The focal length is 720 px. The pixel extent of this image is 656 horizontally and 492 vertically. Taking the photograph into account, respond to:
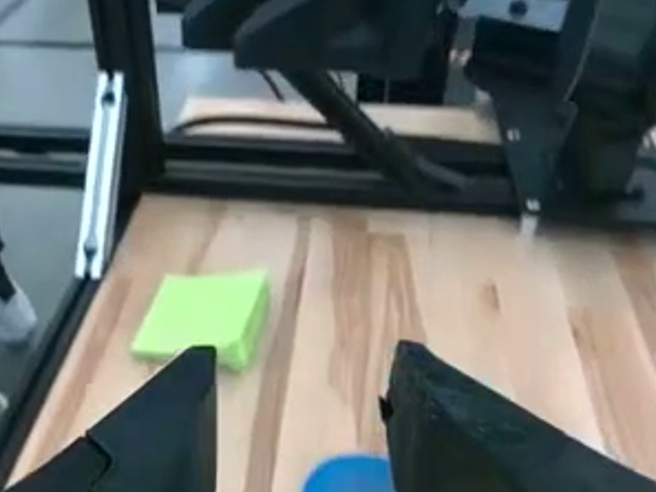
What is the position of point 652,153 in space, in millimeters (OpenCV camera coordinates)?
(263, -76, 621)

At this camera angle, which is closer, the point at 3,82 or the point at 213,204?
the point at 213,204

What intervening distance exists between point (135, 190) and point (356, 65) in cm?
36.9

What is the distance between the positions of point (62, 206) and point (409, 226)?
4.932 feet

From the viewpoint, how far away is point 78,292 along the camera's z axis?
19.32 inches

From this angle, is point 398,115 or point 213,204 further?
point 398,115

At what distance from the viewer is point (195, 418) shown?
0.078 meters

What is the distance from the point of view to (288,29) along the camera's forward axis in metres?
0.224

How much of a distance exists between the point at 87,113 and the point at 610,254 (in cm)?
224.4

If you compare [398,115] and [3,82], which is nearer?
[398,115]

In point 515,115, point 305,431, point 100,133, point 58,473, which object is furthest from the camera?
point 515,115

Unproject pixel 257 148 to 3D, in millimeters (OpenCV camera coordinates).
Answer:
(-63, -85, 623)

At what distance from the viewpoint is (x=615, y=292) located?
20.50 inches

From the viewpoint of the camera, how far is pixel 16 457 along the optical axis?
37.8cm

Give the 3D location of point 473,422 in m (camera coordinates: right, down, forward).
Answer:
(0.015, 0.019, 0.079)

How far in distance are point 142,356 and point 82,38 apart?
114.04 inches

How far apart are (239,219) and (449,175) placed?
0.559 ft

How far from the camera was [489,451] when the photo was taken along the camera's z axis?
0.073 metres

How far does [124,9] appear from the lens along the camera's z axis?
493mm

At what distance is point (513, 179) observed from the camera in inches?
23.21

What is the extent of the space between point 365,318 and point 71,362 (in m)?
0.195

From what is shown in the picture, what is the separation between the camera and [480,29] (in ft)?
0.863

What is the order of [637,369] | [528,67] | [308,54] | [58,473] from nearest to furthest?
[58,473]
[308,54]
[528,67]
[637,369]
